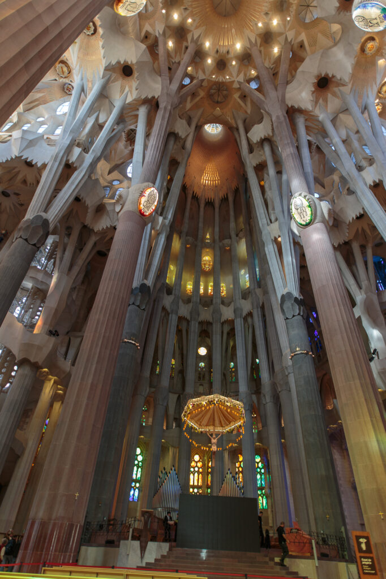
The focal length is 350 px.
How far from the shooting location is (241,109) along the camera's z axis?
22594 millimetres

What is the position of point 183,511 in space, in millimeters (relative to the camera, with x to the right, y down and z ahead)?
(-308, 6927, 10750)

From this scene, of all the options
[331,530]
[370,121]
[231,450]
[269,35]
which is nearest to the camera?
[331,530]

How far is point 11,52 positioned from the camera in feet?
14.0

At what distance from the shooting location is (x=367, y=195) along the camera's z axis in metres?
13.6

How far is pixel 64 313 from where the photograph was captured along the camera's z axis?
20.1 metres

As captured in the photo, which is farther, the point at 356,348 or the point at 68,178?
the point at 68,178

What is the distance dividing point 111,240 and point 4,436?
11.7m

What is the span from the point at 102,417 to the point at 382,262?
19.7 m

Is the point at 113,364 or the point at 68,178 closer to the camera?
the point at 113,364

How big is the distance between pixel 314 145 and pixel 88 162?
14211mm

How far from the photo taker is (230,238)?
28.3 meters

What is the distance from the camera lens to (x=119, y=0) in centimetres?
1191

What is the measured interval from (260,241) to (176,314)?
7310 millimetres

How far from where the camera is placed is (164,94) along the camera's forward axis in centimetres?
1650

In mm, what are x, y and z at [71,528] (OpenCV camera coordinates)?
(-2487, 4876, 7047)

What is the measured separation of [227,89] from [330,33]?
7.32 meters

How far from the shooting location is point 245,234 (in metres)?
25.6

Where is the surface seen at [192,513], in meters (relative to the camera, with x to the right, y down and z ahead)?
(-0.01, 6.94, 10.72)

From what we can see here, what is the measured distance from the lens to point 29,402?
1886 centimetres

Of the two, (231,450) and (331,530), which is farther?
(231,450)

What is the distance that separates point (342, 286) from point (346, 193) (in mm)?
8932

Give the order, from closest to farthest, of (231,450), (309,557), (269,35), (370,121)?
(309,557)
(370,121)
(269,35)
(231,450)
